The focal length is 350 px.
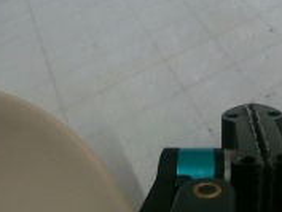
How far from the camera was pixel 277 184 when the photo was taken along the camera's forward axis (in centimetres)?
6.8

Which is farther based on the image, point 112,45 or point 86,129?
point 112,45

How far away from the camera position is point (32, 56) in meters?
0.181

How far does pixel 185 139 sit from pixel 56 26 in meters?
0.101

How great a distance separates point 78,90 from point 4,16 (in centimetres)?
8.1

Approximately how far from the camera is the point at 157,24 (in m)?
0.169

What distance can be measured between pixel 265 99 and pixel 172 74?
4.1 cm

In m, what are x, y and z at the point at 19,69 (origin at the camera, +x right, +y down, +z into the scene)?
(-0.055, -0.017, 0.178)

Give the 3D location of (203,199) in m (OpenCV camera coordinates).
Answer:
(0.012, 0.018, 0.063)

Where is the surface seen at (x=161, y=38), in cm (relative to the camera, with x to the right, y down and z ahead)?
(1.0, -3.1, 16.2)

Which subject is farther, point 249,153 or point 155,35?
point 155,35

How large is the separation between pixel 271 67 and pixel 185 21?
5.0 cm

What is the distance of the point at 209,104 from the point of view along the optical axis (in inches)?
5.18

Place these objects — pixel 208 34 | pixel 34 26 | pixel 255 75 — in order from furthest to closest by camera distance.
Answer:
1. pixel 34 26
2. pixel 208 34
3. pixel 255 75

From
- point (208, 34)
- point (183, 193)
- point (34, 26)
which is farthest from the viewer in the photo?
point (34, 26)

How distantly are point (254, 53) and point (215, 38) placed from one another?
0.065 feet

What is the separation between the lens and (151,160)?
4.92 inches

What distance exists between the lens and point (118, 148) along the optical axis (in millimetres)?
133

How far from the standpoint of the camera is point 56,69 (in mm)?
170

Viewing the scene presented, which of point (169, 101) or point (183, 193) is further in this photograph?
point (169, 101)

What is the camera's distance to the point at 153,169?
0.122 meters

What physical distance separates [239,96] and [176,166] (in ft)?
0.203

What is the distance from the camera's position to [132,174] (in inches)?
4.88
